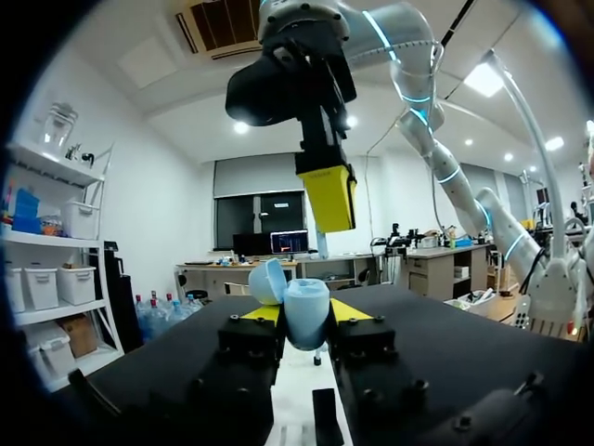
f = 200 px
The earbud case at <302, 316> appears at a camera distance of 10.2 cm.
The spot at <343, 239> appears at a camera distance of 299.4 cm.
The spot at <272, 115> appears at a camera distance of 15.1 cm.
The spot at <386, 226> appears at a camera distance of 303.3 cm.
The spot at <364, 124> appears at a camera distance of 231.1 cm.
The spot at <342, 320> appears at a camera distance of 9.1 cm.
